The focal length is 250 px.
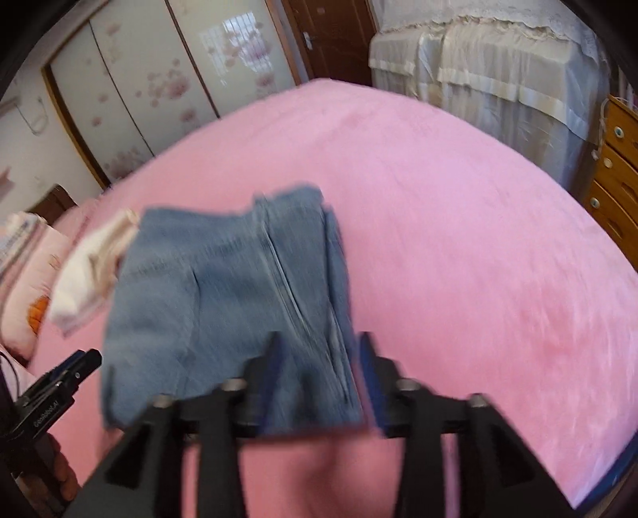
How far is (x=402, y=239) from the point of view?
22.9 centimetres

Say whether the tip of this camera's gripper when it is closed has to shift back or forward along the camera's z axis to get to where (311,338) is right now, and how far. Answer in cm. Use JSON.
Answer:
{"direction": "forward", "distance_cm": 4.4}

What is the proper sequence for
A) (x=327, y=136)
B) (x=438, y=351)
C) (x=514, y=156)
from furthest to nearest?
(x=327, y=136) > (x=514, y=156) > (x=438, y=351)

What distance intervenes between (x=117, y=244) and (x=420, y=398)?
59.0cm

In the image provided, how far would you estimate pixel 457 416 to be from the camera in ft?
0.205

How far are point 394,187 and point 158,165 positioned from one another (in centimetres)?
117.0

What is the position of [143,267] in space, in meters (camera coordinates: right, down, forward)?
(-0.197, -0.007, 0.222)

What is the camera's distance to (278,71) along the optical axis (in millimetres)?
1452

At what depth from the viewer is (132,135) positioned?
142.5cm

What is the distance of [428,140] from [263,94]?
6.167ft

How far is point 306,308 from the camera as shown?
0.185 metres

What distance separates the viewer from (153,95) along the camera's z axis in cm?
124.7

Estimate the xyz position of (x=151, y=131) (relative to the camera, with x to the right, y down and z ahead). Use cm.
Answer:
(-147.2, -124.7, 148.2)

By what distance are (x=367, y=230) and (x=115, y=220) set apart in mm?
570

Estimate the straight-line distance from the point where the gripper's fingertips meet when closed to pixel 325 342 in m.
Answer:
0.043

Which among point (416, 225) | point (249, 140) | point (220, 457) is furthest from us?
point (249, 140)

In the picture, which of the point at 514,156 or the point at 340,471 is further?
the point at 514,156

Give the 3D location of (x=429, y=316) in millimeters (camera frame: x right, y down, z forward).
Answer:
(86, 33, 178)

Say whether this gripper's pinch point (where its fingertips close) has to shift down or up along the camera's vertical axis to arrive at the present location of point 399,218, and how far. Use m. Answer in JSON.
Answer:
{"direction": "up", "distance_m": 0.096}

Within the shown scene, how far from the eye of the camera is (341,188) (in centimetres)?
30.6

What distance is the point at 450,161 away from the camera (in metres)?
0.288

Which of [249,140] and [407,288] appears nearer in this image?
[407,288]

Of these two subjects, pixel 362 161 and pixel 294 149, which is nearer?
pixel 362 161

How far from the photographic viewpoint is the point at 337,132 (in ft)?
1.433

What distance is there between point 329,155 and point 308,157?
0.042 meters

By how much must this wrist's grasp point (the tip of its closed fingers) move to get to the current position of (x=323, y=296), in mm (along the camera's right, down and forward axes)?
(2, -20, 61)
